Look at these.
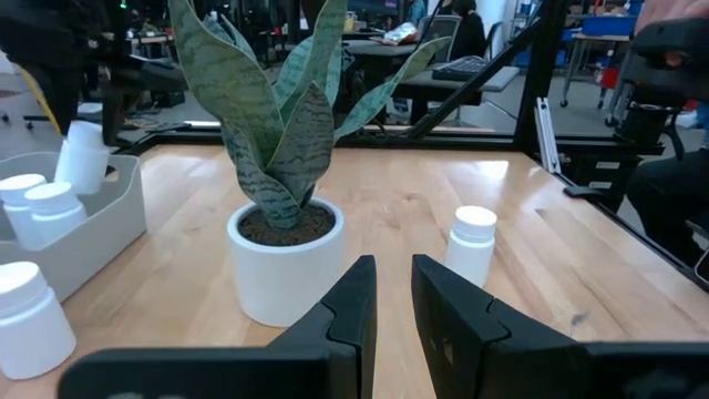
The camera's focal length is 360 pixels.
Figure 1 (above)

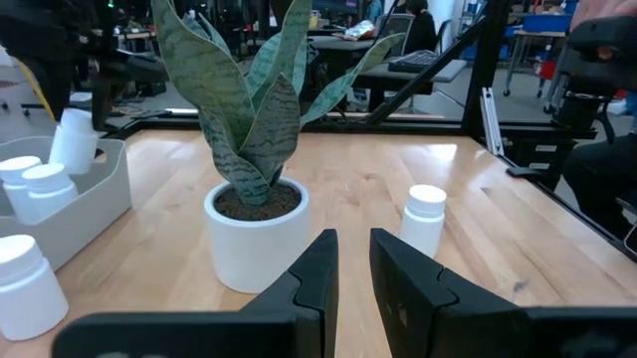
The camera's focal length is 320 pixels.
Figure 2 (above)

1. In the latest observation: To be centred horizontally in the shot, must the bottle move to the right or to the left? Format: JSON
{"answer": "right"}
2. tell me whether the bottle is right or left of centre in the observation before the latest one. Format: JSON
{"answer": "left"}
